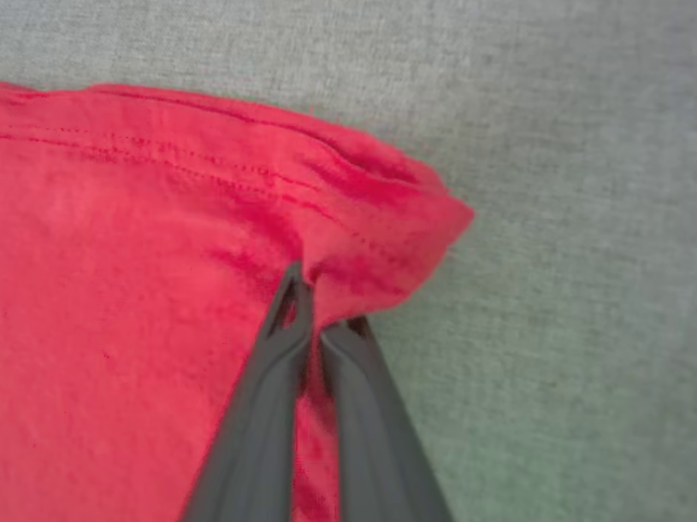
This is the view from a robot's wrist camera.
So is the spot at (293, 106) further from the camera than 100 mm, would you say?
yes

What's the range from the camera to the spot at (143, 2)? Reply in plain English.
Relative to the camera, the spot at (143, 2) sits at a depth of 127 mm.

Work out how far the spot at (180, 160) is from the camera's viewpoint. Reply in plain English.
The z-distance from the camera to the spot at (180, 160) is 125 mm.

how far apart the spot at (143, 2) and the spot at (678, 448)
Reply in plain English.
The distance separating the spot at (143, 2) and the spot at (678, 448) is roughly 199 mm.

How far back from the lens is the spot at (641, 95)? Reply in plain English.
Measured from the camera, the spot at (641, 95) is 110 mm away.

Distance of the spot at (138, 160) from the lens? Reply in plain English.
Relative to the camera, the spot at (138, 160) sits at a depth of 126 mm.

